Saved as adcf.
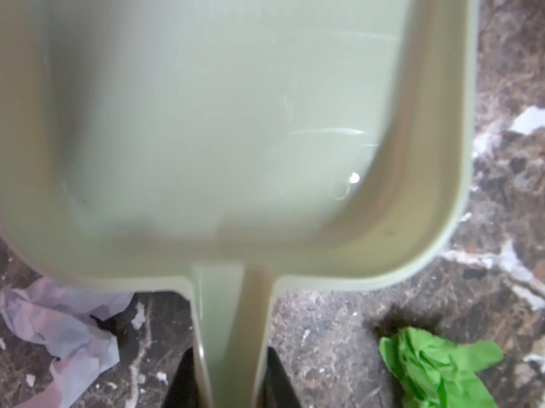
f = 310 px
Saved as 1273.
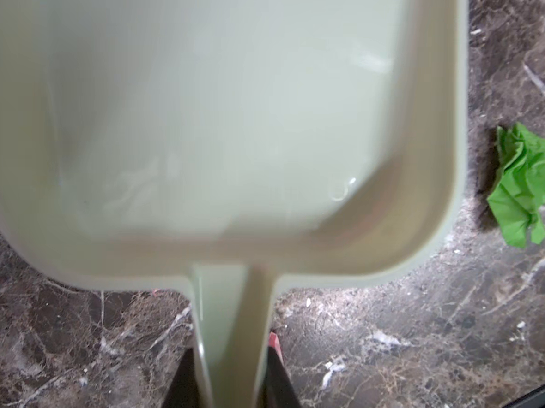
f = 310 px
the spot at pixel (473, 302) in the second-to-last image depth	13.5 cm
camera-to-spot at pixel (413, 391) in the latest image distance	26.5 cm
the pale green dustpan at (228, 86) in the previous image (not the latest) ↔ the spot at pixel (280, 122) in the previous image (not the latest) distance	1.9 cm
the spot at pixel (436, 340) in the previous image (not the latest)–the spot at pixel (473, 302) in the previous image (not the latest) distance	2.2 cm
